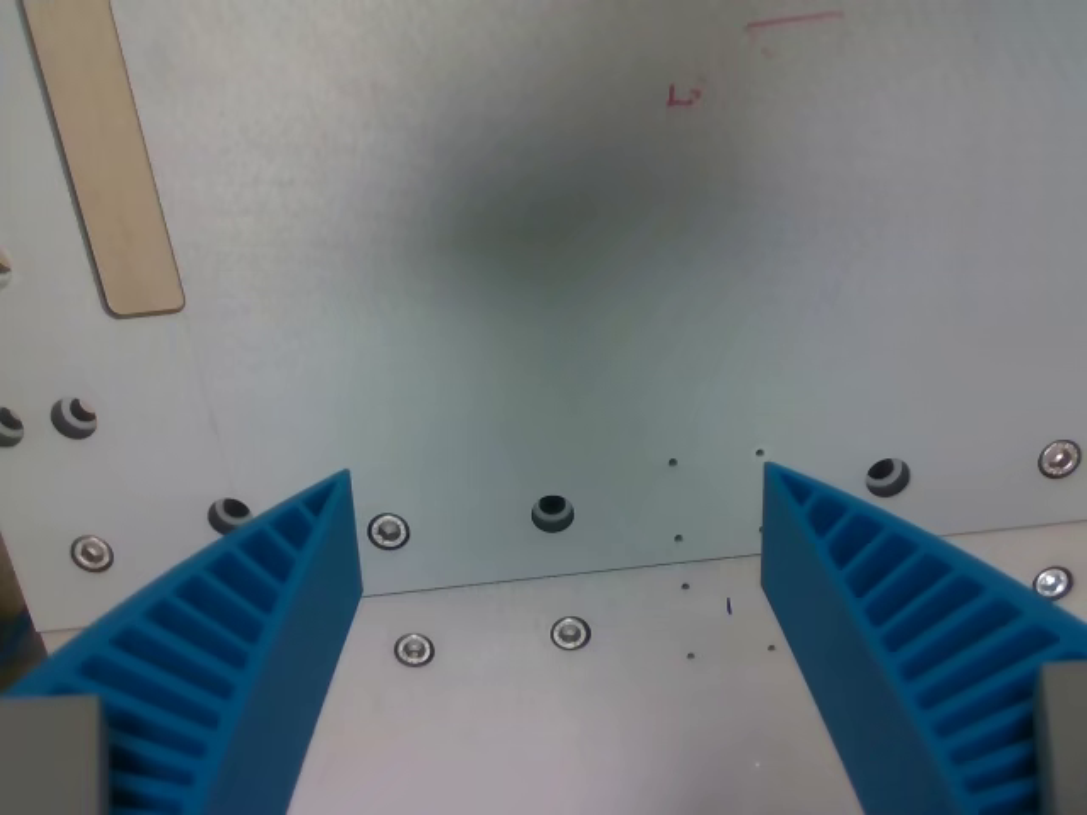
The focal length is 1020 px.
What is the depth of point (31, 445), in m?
0.416
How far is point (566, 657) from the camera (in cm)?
45.7
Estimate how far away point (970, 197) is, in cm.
38.5
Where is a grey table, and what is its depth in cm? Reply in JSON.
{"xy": [510, 306], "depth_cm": 39.6}
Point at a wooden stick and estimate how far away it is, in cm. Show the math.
Location: (106, 153)
Opposite edges: (66, 164), (145, 144)
Apparent span = sqrt((145 - 66)^2 + (164 - 144)^2) = 81 px
Actual span ≈ 3.0 cm
Distance = focal length * actual span / apparent span = 1020 * 3.0 / 81 = 37.8 cm
